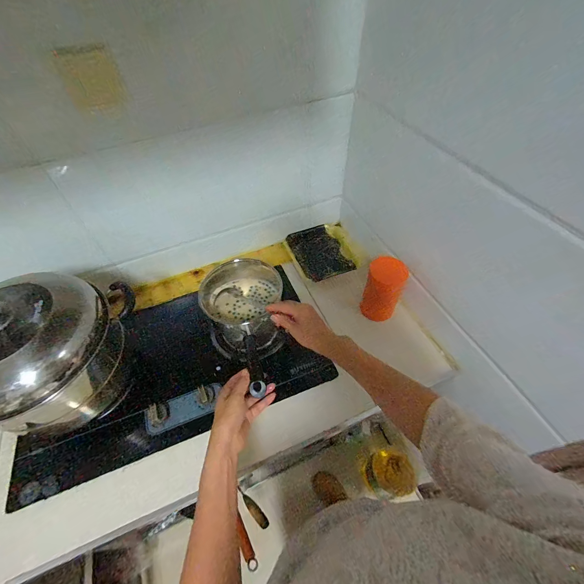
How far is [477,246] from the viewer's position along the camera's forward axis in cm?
55.7

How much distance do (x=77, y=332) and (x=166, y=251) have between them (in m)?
0.390

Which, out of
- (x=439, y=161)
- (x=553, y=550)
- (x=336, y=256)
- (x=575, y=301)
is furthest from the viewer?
(x=336, y=256)

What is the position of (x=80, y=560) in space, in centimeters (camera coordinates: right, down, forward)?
(-54.5, 68.7, 74.4)

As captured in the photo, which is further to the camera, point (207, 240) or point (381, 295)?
point (207, 240)

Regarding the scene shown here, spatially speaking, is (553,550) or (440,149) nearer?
(553,550)

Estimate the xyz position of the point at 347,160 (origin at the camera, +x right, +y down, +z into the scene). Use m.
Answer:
(0.158, -0.376, 0.834)

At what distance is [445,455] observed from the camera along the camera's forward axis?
0.349 m

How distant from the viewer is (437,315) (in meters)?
0.701

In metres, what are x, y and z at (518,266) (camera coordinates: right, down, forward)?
(0.382, -0.044, 0.504)

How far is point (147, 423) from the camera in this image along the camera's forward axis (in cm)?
63.9

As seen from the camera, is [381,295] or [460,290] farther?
[381,295]

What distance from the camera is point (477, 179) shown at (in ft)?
1.639

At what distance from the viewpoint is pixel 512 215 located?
47.1 cm

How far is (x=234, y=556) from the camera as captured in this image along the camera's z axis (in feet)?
1.134

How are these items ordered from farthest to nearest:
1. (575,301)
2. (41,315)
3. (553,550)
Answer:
(41,315), (575,301), (553,550)

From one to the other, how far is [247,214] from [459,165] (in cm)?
60.9

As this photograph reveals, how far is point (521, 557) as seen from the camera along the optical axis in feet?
0.705

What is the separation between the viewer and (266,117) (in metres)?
0.795

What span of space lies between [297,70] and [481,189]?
0.523 metres

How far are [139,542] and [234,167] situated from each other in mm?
1310

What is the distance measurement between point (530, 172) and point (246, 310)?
57.4 centimetres

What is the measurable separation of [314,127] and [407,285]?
49.9 centimetres
